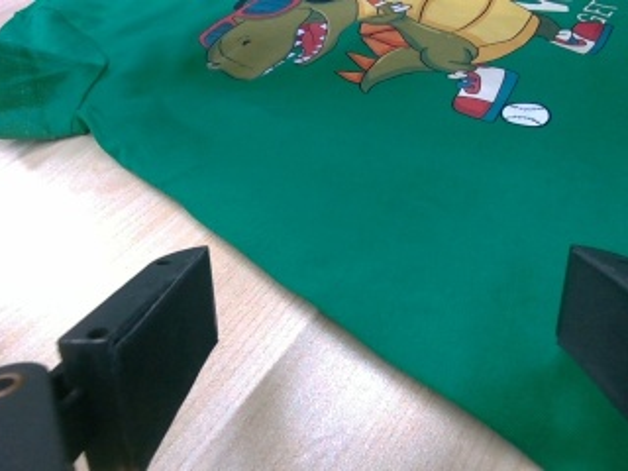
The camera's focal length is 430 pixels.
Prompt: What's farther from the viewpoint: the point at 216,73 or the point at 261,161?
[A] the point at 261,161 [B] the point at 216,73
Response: B

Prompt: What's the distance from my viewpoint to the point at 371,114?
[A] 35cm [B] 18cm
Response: B

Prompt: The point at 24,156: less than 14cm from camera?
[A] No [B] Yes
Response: A

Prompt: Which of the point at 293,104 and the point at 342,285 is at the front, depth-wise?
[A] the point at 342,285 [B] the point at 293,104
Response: A

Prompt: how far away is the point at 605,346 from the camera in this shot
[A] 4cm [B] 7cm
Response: B

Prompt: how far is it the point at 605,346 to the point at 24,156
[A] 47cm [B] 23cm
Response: B

